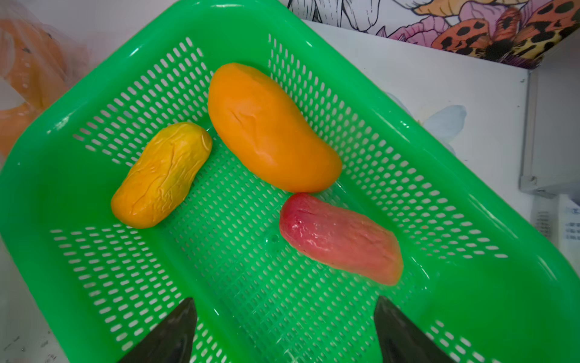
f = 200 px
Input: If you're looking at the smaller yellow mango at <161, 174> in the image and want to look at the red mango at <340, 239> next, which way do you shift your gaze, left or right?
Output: right
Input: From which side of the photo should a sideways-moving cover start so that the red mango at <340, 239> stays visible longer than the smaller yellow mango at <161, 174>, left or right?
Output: left
